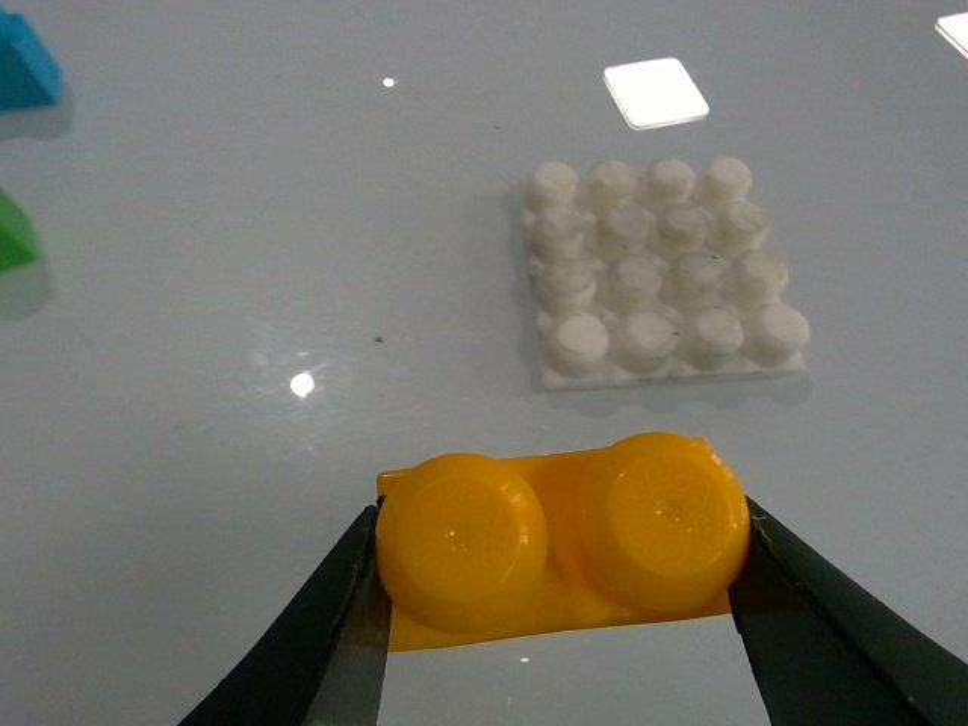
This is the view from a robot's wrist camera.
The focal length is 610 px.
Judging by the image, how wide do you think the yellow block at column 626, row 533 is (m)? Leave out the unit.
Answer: 0.027
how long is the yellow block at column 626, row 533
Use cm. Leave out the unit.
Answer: 5.4
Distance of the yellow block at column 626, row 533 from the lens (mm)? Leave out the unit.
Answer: 86
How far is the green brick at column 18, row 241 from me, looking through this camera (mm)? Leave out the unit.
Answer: 299
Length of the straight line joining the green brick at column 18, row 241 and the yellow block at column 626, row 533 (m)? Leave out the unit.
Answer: 0.342
